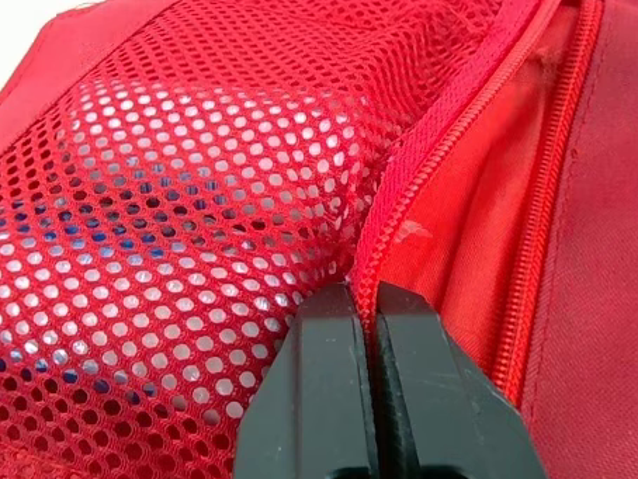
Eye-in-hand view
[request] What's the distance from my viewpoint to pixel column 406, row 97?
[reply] 122mm.
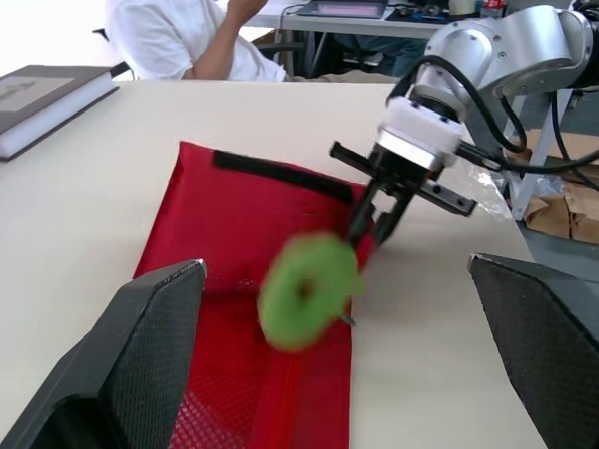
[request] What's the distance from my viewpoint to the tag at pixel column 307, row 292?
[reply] 229mm.
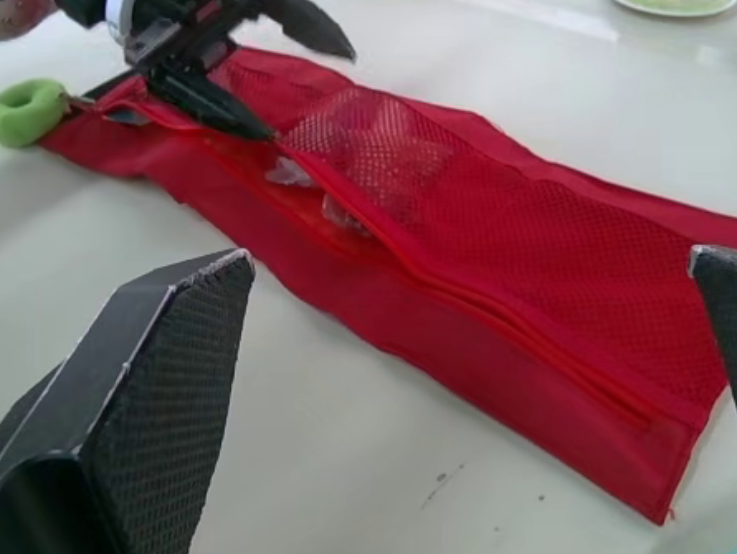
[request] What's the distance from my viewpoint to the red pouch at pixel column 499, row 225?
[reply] 337mm.
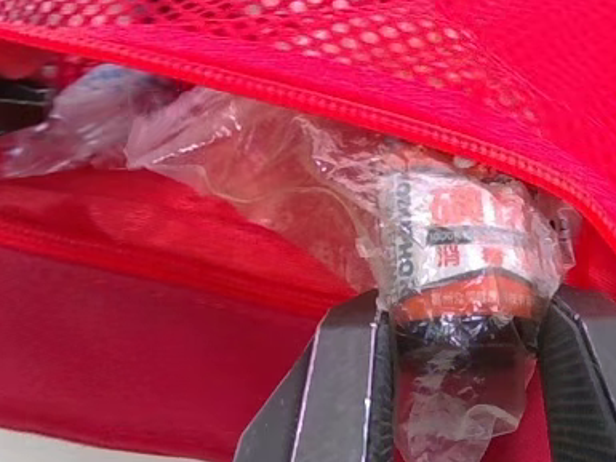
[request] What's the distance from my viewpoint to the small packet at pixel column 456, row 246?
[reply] 84mm.
